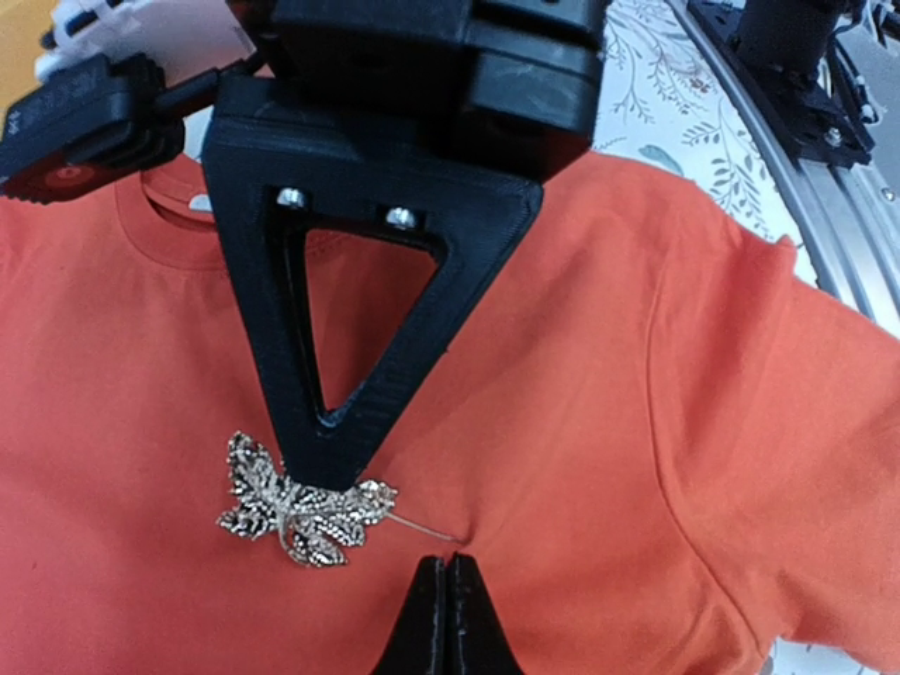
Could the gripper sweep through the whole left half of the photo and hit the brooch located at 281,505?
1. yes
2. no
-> 1.
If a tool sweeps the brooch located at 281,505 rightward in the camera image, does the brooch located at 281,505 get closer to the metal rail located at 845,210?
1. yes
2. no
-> 1.
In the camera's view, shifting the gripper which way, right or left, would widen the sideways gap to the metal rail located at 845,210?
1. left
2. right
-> 1.
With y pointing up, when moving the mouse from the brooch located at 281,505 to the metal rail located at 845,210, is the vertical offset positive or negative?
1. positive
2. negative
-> 1.
